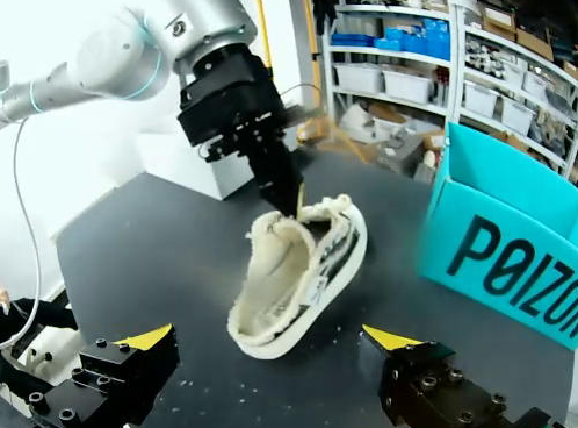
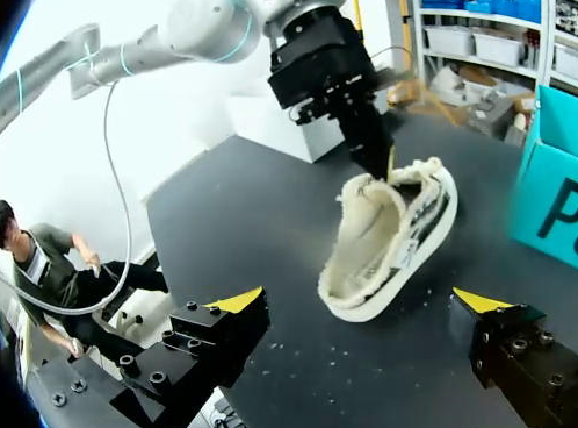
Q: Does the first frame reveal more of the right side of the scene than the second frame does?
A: yes
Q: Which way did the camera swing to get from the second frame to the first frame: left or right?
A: right
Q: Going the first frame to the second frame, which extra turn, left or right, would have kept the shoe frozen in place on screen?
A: right
